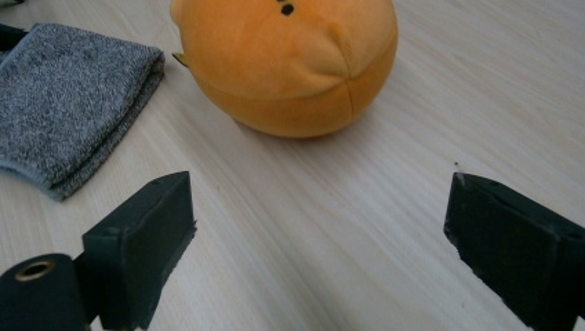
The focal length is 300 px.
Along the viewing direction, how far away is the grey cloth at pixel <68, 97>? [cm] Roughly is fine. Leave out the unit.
23

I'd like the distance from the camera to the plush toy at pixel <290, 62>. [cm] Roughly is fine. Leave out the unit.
14

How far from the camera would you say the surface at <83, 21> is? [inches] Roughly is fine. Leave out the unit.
12

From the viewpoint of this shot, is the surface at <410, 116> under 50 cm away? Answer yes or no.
Yes.

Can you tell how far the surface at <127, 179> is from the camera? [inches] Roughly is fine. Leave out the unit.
8

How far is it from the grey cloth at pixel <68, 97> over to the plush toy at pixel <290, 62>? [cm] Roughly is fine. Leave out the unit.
19

